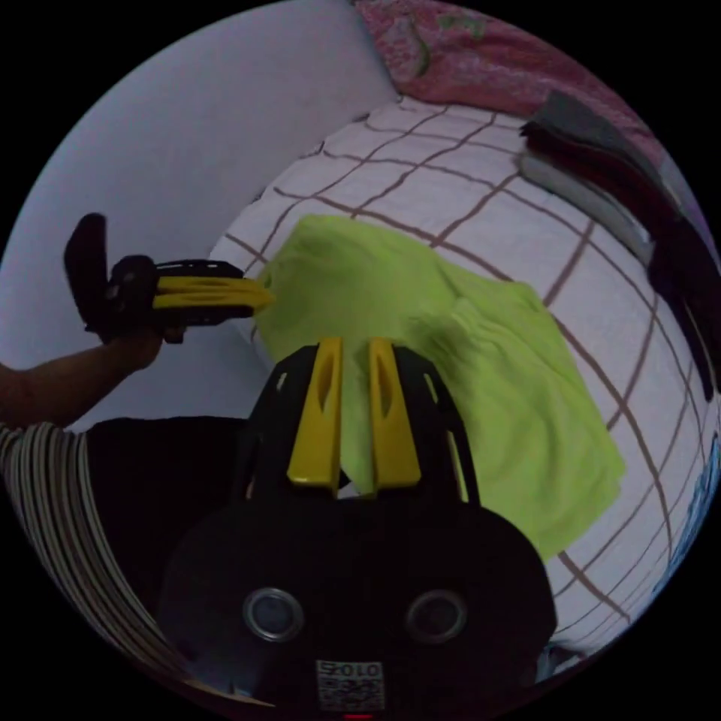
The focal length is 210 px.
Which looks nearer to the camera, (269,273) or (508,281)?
(508,281)

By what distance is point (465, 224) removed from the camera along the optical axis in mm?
214

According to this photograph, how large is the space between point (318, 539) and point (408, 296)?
200 millimetres

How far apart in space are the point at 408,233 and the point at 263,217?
0.342 m

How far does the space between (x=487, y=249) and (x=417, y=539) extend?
0.908 feet

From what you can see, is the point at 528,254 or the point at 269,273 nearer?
the point at 528,254

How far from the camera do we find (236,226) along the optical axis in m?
0.401

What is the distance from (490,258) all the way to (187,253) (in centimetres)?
65.0

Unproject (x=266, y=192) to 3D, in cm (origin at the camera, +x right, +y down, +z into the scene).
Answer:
(-22.3, -43.1, 38.4)

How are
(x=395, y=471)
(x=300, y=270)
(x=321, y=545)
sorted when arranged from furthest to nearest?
(x=300, y=270), (x=395, y=471), (x=321, y=545)

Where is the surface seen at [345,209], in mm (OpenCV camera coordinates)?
(-20, -266, 296)

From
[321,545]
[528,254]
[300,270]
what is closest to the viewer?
[321,545]

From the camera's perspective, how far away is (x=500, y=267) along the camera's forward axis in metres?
0.189

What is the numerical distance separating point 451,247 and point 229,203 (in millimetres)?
524

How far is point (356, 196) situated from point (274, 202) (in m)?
0.214

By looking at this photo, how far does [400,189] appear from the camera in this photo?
265 millimetres

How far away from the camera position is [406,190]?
26.0 centimetres

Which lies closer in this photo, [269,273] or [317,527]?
[317,527]

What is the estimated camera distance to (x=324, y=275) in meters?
0.244

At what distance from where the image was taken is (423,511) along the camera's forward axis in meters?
0.046

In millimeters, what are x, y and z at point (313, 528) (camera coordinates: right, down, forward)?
(-11, 40, 44)

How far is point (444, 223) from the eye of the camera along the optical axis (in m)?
0.225

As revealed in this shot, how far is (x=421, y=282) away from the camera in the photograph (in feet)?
0.637
